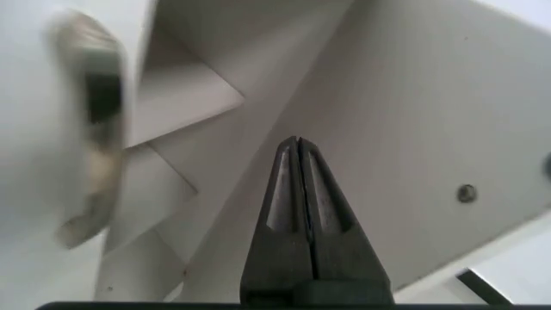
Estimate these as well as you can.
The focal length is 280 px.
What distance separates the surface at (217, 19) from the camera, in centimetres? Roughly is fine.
Maybe 34 cm.

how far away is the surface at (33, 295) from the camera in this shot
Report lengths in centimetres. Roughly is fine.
Depth: 15 cm.

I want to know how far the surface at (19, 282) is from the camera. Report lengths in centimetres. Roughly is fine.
Roughly 14 cm from the viewpoint.

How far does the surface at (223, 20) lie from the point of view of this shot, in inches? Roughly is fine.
Roughly 13 in from the viewpoint.

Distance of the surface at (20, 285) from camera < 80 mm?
No.

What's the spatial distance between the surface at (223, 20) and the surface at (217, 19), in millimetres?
Around 8 mm.

